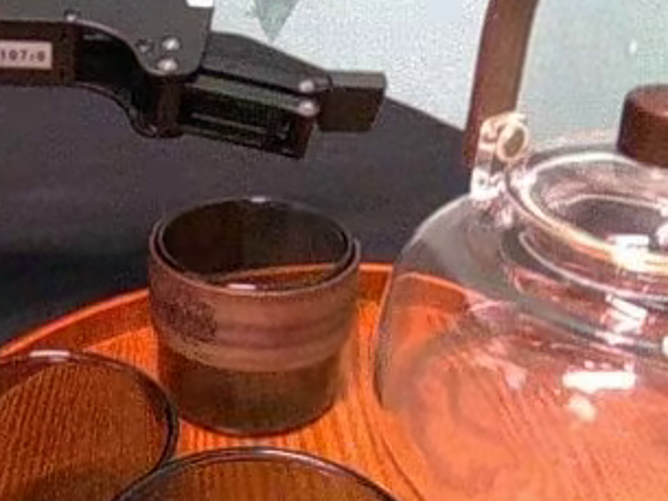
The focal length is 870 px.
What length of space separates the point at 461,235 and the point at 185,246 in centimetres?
10.2

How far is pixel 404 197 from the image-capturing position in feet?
1.646

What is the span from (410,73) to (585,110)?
0.156 meters

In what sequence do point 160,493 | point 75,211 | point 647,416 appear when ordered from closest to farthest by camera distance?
point 160,493 < point 647,416 < point 75,211

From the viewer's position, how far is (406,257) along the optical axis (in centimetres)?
27.8

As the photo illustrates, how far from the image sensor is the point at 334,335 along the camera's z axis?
0.968 feet

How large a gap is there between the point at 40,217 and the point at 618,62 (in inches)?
13.16

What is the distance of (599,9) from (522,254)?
32.0cm

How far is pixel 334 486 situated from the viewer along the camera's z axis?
182 millimetres

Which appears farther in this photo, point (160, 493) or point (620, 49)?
point (620, 49)

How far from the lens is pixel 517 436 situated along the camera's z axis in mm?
242

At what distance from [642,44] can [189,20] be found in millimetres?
312

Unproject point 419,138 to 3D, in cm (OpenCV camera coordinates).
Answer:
(5.4, -7.2, 59.4)

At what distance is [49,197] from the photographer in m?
0.471

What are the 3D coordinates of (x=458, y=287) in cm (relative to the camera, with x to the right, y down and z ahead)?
(3.5, 1.1, 25.5)

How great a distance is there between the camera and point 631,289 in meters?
0.237

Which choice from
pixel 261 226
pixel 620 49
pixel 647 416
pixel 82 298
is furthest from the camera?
pixel 620 49

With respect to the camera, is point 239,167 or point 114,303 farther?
point 239,167

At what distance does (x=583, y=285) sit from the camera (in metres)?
0.241

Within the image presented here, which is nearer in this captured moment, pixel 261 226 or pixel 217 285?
pixel 217 285

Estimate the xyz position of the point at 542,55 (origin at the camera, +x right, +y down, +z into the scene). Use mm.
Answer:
(125, -118, 565)

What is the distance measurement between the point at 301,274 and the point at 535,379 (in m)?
0.113

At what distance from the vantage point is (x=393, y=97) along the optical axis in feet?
2.223
